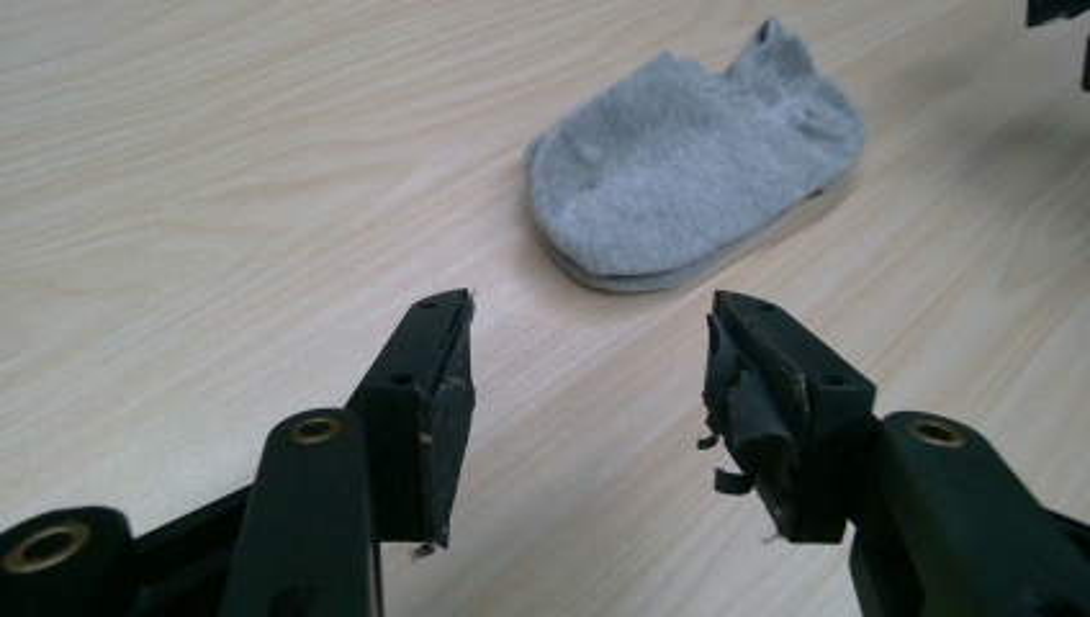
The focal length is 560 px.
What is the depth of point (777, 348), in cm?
8.1
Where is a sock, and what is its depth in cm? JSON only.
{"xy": [695, 160], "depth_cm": 21.7}
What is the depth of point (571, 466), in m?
0.152
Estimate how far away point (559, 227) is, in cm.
18.3
